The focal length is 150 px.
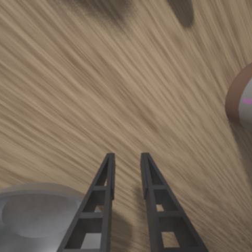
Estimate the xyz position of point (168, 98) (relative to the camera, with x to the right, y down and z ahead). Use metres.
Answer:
(0.037, -0.024, 0.133)

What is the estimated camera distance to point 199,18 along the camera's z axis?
114mm

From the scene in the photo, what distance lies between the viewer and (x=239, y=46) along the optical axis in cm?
13.1

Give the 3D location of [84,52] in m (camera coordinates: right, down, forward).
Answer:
(-0.029, -0.050, 0.104)

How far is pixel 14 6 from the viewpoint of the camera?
3.42 inches

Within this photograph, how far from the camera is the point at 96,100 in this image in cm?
11.9

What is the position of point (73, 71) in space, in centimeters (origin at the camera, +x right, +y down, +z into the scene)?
(-3.7, -3.8, 10.7)

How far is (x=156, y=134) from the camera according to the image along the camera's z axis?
0.144 metres

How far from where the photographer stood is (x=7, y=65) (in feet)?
0.316

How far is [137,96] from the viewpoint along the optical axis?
12.6 centimetres

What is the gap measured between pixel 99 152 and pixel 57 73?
0.236ft

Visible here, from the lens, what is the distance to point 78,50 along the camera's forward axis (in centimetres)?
10.3

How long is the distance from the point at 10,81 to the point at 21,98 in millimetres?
12

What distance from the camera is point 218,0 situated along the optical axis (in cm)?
11.3

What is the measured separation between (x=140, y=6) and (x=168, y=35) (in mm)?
28
